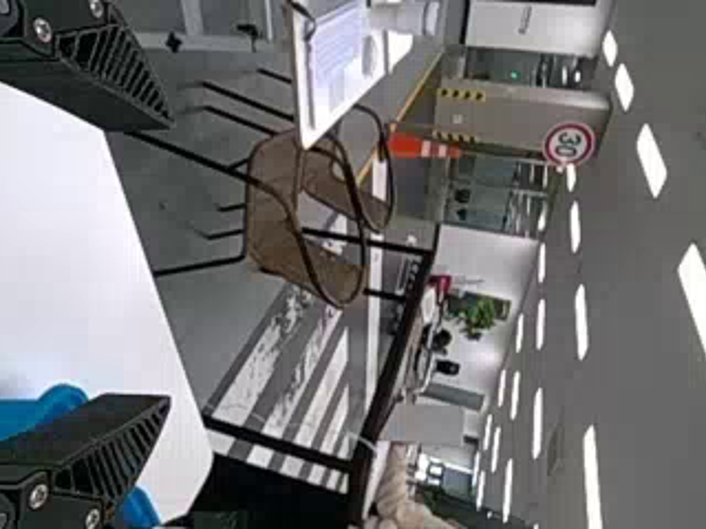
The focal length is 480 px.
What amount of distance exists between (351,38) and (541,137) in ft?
23.118

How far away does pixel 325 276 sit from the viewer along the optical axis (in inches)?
68.62

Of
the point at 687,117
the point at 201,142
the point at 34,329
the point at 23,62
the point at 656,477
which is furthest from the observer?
the point at 687,117

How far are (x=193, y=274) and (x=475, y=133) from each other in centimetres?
668.5

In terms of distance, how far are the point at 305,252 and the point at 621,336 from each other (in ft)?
14.977

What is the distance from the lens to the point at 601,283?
585.0 cm

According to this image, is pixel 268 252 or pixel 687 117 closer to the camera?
pixel 268 252

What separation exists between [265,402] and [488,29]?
835.4 cm

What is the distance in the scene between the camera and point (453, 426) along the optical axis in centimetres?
146.1

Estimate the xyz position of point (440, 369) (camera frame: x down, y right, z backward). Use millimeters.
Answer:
(2107, 1742, -9626)

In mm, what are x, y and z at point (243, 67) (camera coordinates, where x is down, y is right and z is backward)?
(-870, -481, -2081)

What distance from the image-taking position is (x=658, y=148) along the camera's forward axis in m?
4.809

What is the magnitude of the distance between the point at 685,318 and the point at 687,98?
6.994 feet

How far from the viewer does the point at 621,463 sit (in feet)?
14.215

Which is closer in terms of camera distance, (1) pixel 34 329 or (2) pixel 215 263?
(1) pixel 34 329

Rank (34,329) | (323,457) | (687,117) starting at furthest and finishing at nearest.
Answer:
(687,117), (323,457), (34,329)

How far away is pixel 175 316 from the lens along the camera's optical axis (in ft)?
6.394

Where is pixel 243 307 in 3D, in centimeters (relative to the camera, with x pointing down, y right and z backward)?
(23.3, -59.1, -257.1)

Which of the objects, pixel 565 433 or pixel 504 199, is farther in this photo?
pixel 504 199

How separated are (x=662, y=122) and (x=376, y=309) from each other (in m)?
3.737

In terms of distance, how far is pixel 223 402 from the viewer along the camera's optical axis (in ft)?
8.292

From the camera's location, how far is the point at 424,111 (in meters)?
7.066

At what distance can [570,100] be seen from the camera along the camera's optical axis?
723.4 centimetres
